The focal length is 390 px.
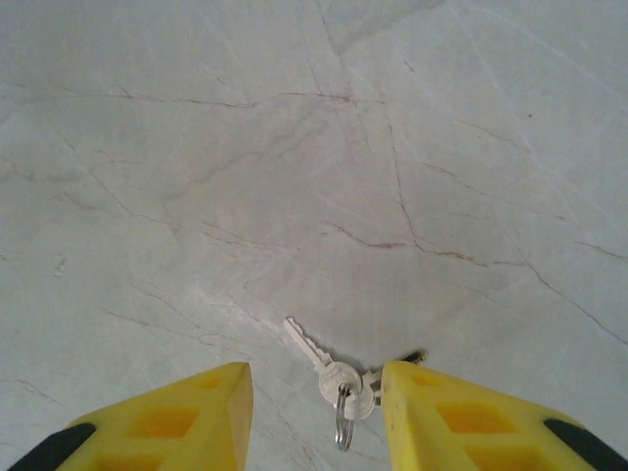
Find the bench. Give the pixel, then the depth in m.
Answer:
[441, 128], 0.128 m

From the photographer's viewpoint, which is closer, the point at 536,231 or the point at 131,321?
the point at 536,231

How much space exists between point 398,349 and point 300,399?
0.151 ft

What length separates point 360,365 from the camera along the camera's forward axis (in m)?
0.14

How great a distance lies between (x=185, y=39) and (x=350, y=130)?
78 millimetres

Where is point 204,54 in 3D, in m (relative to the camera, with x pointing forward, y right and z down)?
(0.152, -0.042, -0.072)

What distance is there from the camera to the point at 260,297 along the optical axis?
156mm

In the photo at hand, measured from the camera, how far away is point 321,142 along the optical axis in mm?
141

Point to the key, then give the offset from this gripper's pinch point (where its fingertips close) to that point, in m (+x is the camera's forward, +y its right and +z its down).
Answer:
(306, 343), offset (0.059, -0.003, 0.007)

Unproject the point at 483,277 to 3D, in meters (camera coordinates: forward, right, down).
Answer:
(0.128, 0.058, 0.014)

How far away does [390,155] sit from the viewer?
0.13 m

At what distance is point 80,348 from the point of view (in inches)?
7.49

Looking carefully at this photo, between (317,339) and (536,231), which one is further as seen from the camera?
(317,339)

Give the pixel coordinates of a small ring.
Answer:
(340, 417)

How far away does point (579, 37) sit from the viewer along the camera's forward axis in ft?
0.37

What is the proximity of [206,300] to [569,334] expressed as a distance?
5.26 inches

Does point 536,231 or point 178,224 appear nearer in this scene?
point 536,231

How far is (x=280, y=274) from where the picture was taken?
0.15 meters

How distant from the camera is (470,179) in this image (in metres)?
0.13

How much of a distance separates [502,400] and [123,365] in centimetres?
17.1
